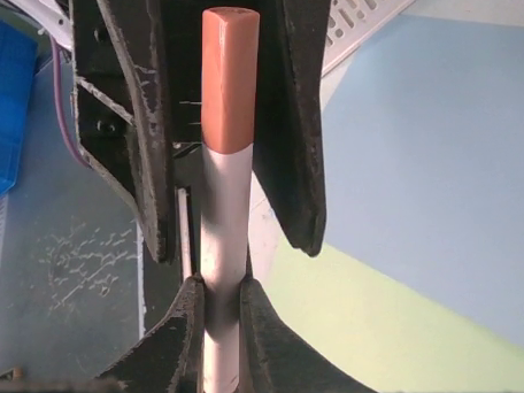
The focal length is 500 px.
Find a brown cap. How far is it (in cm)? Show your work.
Location: (230, 23)
Edge pixels: (229, 153), (231, 8)
Span in pixels = √((231 − 229)² + (153 − 8)²) = 145 px
Physical span ≈ 3.2 cm
Distance = focal length × physical span ÷ span in pixels = 500 × 3.2 ÷ 145 = 11.0 cm
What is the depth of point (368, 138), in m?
0.431
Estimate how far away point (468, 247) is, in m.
0.345
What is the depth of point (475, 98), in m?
0.380
